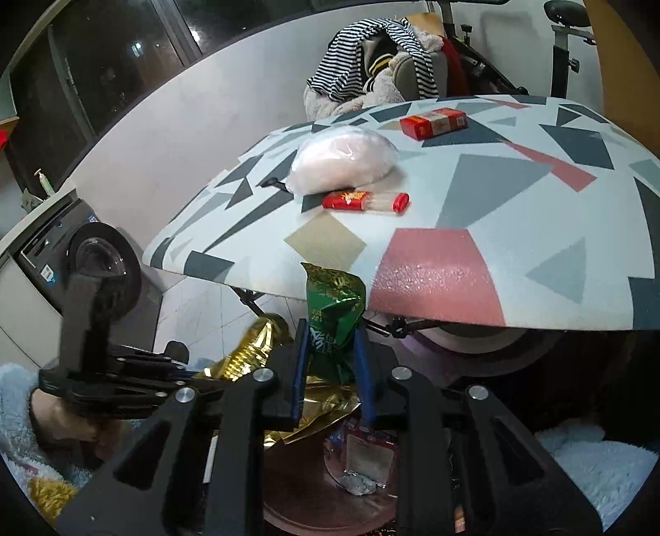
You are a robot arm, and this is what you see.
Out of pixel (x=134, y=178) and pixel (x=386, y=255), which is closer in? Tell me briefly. Of pixel (x=134, y=178) and pixel (x=386, y=255), nearest the camera position is pixel (x=386, y=255).
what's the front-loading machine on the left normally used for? it's normally used for washing clothes.
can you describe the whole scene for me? a black gripper is holding a shiny green wrapper in front of an ironing board with a geometric pattern. on the board there's a red box, a red and clear tube, and a white plastic bundle, with a pile of clothes behind it. a front-loading washing machine sits off to the left, and part of an exercise bike shows at the back.
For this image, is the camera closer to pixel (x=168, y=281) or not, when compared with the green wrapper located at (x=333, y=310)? No.
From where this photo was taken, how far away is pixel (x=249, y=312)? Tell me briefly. Pixel (x=249, y=312) has a depth from the camera of 37.5 inches.
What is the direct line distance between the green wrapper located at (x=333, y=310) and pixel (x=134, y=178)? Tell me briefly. The green wrapper located at (x=333, y=310) and pixel (x=134, y=178) are 55.4 inches apart.
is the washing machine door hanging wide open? no, the round door looks shut.
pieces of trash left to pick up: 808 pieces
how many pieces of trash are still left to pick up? there are 808 pieces left to pick up.
